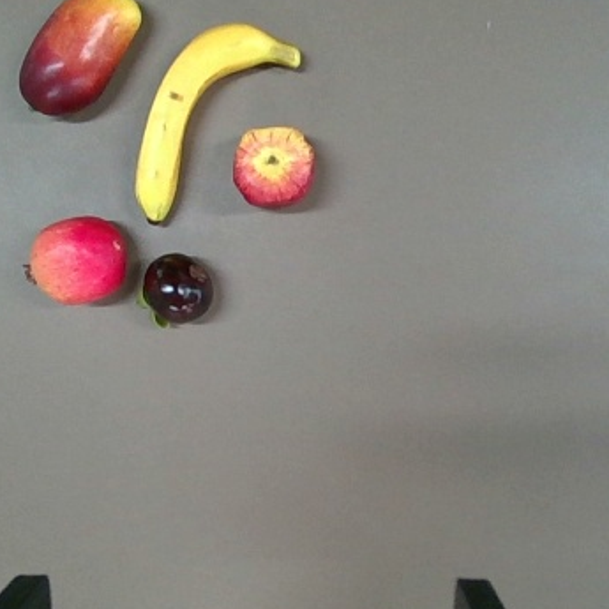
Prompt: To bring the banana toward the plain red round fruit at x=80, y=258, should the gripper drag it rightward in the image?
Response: no

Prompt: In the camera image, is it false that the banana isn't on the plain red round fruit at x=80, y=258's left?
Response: no

